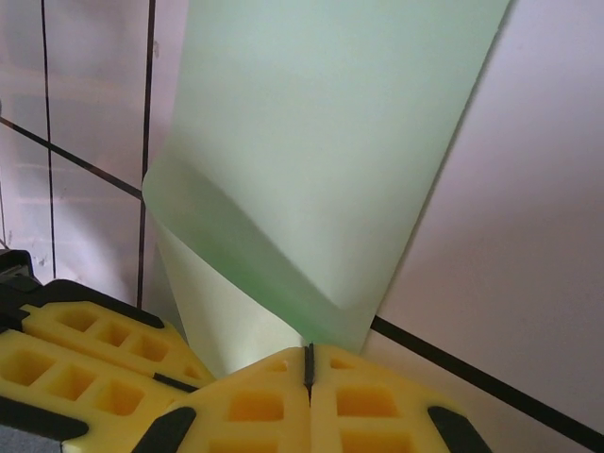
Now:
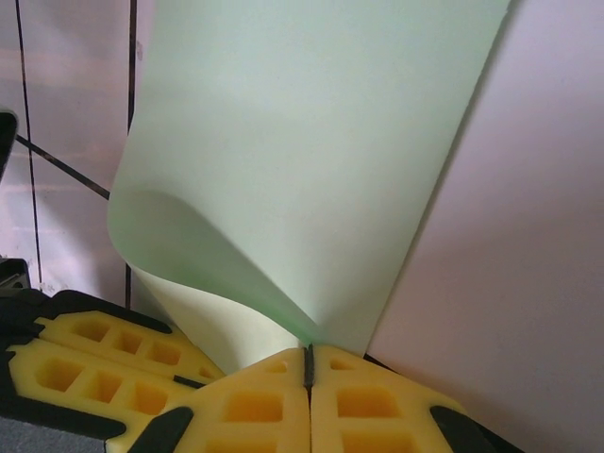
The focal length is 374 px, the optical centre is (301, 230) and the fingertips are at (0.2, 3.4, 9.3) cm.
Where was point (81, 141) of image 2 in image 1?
[101, 138]
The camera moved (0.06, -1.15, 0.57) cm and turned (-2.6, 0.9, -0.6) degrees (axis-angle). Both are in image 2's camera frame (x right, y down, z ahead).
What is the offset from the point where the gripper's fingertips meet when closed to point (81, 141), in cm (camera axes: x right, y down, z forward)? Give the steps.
Same point in image 1: (101, 138)
Lens distortion: small
Without the rotation = (101, 138) rotated by (2.6, -0.9, 0.6) degrees = (92, 117)
Shift in y = 117 - 141 = -24 px
Pixels from centre = 117 - 230 = -113 px
Depth = (focal length × move down - pixels from centre × move ahead) / shift = (374 × (-1.15) - (-113) × 0.57) / (-24) = (-430.1 - (-64.41)) / (-24) = -365.69 / (-24) = 15.2 cm
Right of the camera = (x - centre x) × depth / focal length = (81 - 301) × 15.2 / 374 = -8.9 cm
Down from the camera = (y - centre y) × depth / focal length = (141 - 230) × 15.2 / 374 = -3.6 cm
Offset = (right, down, depth) - fingertips = (-8.9, -3.6, 15.2) - (0.2, 3.4, 9.3) = (-9.1, -7.0, 5.9) cm
Between the fingers? no
